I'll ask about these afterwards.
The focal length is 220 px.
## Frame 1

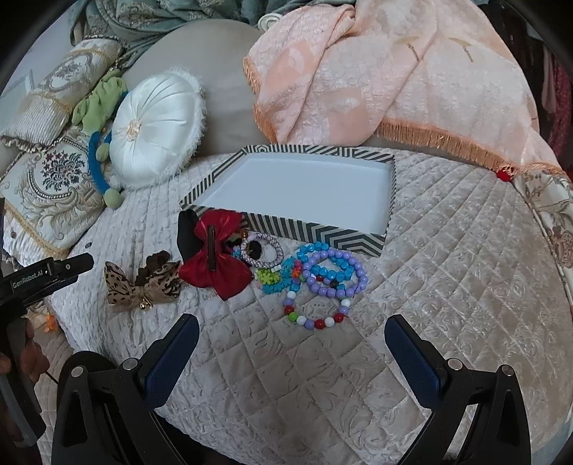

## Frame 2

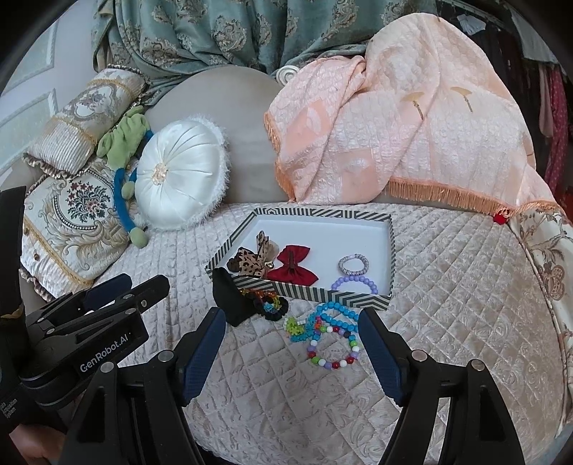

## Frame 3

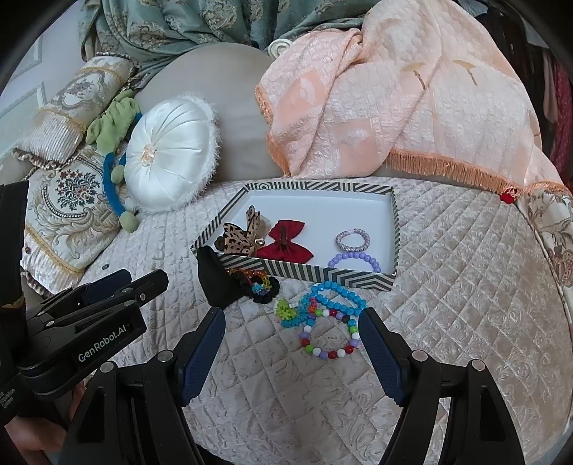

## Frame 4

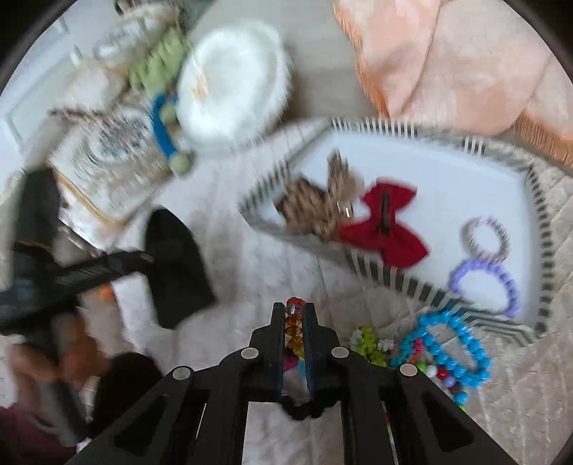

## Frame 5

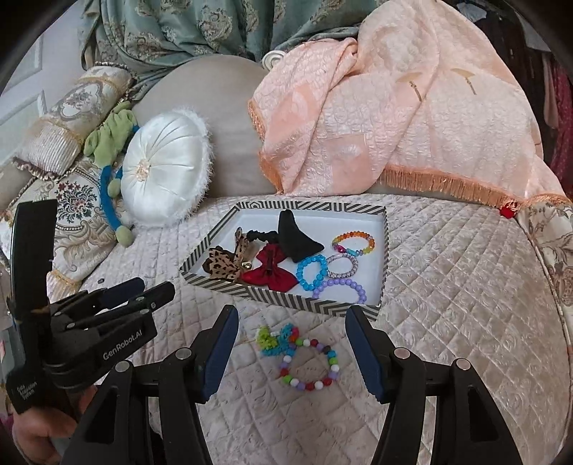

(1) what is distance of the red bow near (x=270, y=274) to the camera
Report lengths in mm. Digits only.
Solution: 334
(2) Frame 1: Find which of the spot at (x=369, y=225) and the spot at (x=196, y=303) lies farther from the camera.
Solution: spot at (x=369, y=225)
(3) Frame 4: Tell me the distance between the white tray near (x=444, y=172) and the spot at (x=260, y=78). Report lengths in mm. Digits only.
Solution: 375
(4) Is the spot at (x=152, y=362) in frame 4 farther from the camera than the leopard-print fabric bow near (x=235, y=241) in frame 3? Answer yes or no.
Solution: no
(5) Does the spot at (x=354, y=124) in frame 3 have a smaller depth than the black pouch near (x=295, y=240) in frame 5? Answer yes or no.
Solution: no
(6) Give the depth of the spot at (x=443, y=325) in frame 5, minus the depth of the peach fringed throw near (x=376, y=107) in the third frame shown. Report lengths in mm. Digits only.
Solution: -165
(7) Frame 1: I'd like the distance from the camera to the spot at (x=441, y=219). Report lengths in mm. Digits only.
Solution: 274
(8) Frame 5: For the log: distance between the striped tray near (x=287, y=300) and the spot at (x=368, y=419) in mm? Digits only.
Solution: 180
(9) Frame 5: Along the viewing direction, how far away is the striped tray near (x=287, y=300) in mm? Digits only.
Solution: 287
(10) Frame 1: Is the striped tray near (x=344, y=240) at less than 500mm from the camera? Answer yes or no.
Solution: yes
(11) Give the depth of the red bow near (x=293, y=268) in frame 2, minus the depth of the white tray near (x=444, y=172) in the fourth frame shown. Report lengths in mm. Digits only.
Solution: 170
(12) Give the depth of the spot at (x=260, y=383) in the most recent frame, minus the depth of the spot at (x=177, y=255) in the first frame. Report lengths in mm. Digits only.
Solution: -86
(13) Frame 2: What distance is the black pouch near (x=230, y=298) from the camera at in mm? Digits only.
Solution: 328
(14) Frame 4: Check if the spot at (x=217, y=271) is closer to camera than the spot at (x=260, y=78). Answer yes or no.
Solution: yes
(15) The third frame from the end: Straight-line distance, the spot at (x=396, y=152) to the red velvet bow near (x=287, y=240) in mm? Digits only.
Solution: 339
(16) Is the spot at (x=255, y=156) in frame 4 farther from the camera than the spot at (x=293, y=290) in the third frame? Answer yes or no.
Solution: yes
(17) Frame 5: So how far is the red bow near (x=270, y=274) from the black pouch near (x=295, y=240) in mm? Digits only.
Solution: 71
